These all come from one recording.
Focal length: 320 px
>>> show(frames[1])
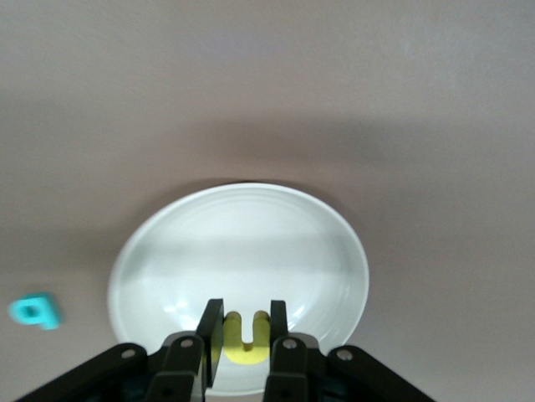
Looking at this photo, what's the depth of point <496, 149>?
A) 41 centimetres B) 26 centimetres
B
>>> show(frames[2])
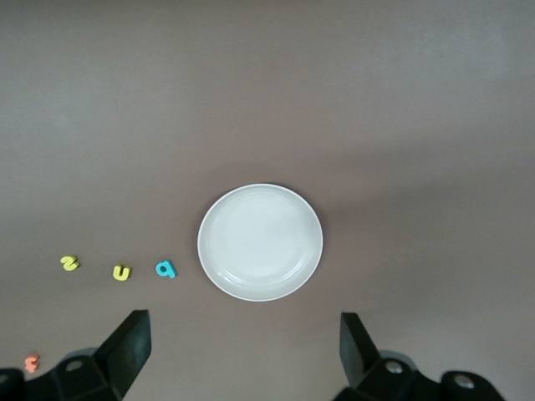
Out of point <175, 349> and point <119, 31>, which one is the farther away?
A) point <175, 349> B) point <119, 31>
A
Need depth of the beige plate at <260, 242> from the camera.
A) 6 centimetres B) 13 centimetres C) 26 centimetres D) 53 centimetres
D
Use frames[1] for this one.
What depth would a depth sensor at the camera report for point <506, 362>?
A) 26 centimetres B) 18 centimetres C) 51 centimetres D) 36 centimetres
D
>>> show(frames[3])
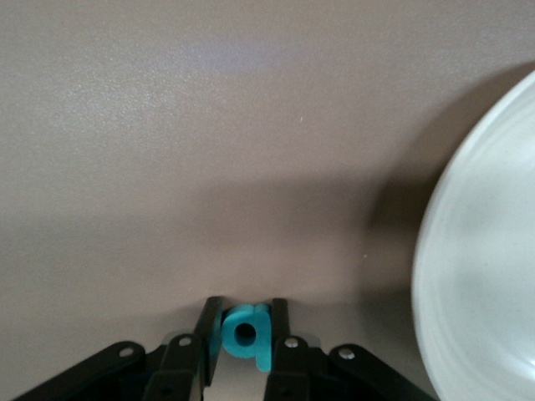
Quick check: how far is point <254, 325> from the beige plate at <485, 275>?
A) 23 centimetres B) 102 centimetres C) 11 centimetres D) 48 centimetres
C
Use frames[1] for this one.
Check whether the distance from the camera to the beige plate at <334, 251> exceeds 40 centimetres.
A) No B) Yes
A
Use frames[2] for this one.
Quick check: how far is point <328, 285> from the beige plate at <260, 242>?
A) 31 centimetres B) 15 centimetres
B
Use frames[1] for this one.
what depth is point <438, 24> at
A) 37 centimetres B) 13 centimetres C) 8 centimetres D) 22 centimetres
D
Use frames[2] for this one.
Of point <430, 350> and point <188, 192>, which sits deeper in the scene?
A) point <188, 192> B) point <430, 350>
B
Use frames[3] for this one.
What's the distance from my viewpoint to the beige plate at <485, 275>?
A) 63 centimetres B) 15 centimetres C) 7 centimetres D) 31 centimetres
B
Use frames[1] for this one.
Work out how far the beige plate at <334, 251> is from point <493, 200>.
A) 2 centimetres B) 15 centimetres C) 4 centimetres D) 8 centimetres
B
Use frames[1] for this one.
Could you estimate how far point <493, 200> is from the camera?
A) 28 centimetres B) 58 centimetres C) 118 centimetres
A
